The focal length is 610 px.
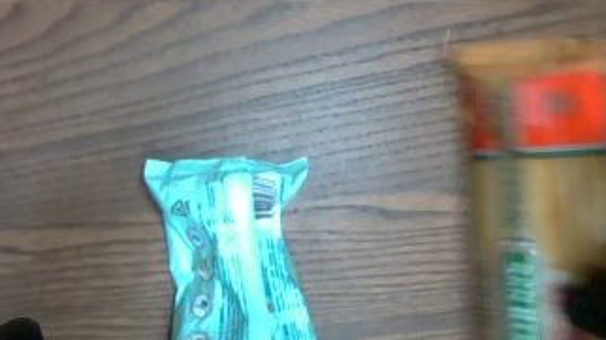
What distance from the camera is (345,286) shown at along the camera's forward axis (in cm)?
35.7

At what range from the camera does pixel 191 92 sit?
0.351m

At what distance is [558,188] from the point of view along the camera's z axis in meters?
0.331

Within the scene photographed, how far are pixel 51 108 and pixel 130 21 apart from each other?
64 millimetres

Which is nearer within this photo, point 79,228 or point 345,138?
point 79,228

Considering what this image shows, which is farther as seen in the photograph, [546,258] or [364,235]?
[364,235]

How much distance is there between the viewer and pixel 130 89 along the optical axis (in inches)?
13.63

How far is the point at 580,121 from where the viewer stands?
0.337 meters

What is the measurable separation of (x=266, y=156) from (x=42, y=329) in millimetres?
146

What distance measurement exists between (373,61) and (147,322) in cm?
19.7

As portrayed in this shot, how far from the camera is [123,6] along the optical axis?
1.146 feet

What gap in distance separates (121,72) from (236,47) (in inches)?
2.55

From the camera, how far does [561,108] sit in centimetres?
34.0

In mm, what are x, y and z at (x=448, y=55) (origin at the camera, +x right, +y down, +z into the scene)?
(93, -73, 380)

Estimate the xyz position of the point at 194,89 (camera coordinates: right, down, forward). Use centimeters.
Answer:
(-6.0, -4.6, 35.2)

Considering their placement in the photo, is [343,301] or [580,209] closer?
[580,209]

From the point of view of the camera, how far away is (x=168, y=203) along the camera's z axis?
0.325 metres

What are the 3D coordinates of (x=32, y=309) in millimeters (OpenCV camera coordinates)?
(-137, 71, 329)

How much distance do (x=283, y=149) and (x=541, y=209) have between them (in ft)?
0.491

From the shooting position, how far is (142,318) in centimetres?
33.7

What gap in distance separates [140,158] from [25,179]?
0.058m
